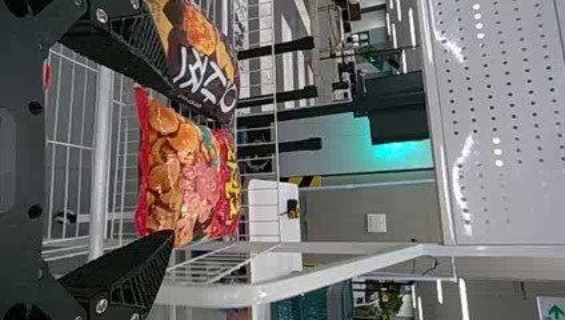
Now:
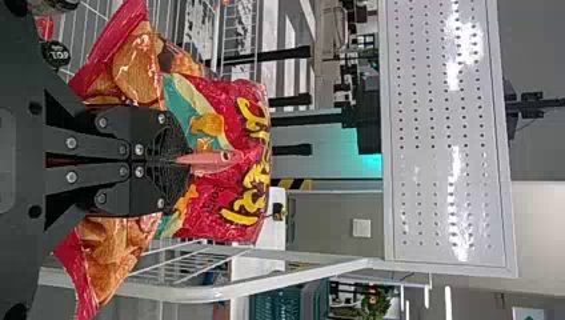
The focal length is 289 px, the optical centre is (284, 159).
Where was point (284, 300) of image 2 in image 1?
[308, 302]
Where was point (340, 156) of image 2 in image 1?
[351, 149]
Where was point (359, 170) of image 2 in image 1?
[371, 162]
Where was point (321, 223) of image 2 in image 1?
[334, 220]
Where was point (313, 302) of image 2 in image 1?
[341, 301]
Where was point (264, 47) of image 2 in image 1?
[262, 43]
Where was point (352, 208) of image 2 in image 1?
[366, 203]
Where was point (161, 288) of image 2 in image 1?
[194, 290]
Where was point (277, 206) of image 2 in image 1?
[292, 202]
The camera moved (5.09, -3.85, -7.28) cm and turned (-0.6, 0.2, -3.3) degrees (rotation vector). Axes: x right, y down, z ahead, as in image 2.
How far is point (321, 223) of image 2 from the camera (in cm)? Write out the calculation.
In image 1: (334, 220)
Lens distortion: small
Corrected for the turn = (334, 220) rotated by (0.6, -0.2, 3.3) degrees = (329, 220)
Shift in x = 329 − 321 = 8 px, too small to triangulate
Depth by eye ≈ 204.6 cm
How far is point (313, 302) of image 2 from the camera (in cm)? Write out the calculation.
In image 1: (341, 301)
Lens distortion: small
Corrected for the turn = (341, 301) rotated by (0.6, -0.2, 3.3) degrees = (332, 300)
Shift in x = 332 − 313 = 19 px
Pixels from centre = 332 − 284 = 48 px
Depth = (focal length × move right − pixels from centre × move ahead) / shift = (289 × 5.09 − 48 × (-7.28)) / 19 = (1471.01 − (-349.44)) / 19 = 1820.45 / 19 = 95.8 cm
